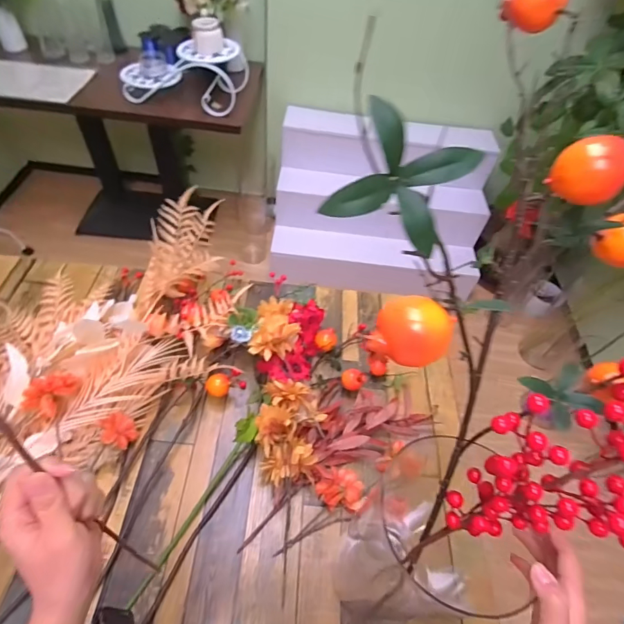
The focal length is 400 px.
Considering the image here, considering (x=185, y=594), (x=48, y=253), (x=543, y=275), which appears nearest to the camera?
(x=185, y=594)

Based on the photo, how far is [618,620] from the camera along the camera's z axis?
1342 millimetres

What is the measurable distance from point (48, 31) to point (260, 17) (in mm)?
808

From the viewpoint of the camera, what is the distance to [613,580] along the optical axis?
1.37 m

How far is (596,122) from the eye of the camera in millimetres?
1238

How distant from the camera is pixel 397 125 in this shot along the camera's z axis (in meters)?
0.17

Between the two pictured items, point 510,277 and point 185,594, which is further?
point 510,277

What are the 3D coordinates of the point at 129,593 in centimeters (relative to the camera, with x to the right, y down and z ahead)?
(-27.6, 42.7, 60.1)

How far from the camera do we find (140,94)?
1.44 metres

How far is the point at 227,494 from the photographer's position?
706mm

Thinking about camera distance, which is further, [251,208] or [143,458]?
[251,208]

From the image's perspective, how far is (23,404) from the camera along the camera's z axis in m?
0.67

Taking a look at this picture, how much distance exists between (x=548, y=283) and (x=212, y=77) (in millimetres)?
1594

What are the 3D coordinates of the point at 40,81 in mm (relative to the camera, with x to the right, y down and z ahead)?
(-996, -845, 1469)

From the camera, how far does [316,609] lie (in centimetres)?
61.7

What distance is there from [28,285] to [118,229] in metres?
1.27

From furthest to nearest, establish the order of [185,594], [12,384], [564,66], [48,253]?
1. [48,253]
2. [564,66]
3. [12,384]
4. [185,594]

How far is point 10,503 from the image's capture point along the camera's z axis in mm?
271

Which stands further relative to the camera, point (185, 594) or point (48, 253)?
point (48, 253)

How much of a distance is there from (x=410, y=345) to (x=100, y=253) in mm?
2185

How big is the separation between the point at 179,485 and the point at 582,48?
1.70 metres

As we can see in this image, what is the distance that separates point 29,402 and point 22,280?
406 mm

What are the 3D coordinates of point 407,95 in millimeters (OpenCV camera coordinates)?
(488, -1104, 2063)
